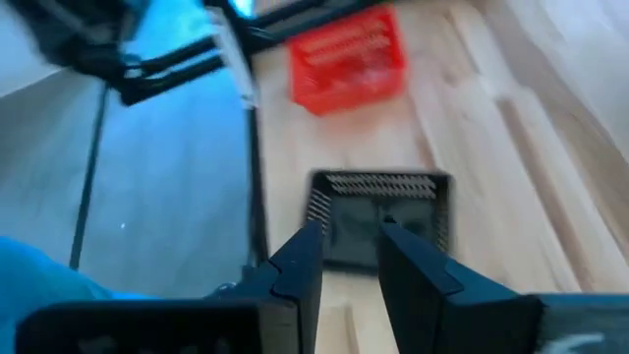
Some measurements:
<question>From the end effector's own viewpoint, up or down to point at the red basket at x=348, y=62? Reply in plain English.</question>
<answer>It has to go up to point at the red basket at x=348, y=62.</answer>
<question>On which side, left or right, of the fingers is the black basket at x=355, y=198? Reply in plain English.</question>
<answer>Should be right.</answer>
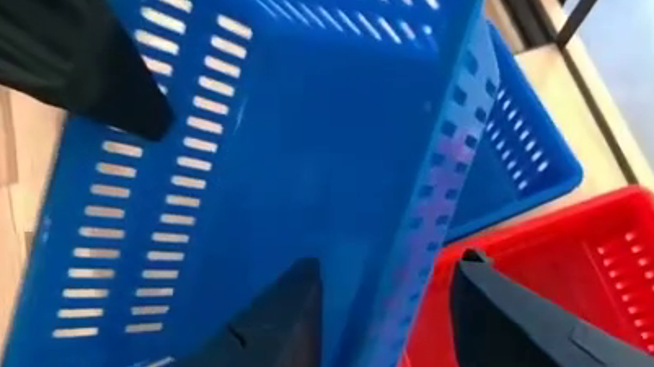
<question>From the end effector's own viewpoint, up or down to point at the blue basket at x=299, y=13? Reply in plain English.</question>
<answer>It has to go up to point at the blue basket at x=299, y=13.</answer>
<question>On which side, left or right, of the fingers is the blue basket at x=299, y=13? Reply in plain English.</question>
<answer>Should be left.</answer>
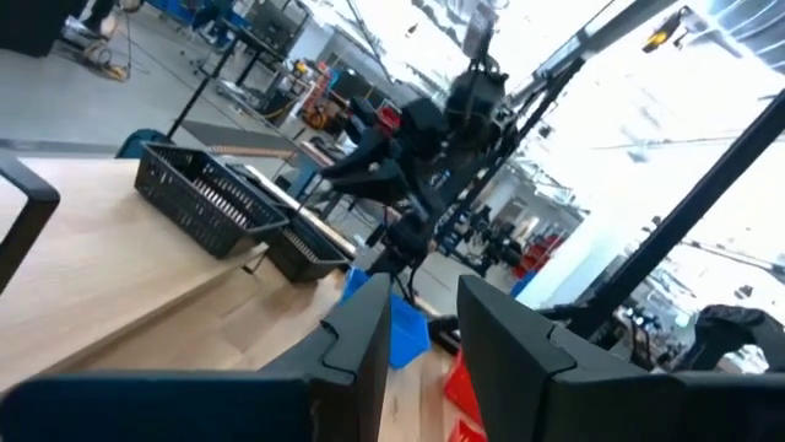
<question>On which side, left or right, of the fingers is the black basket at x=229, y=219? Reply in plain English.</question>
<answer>Should be left.</answer>
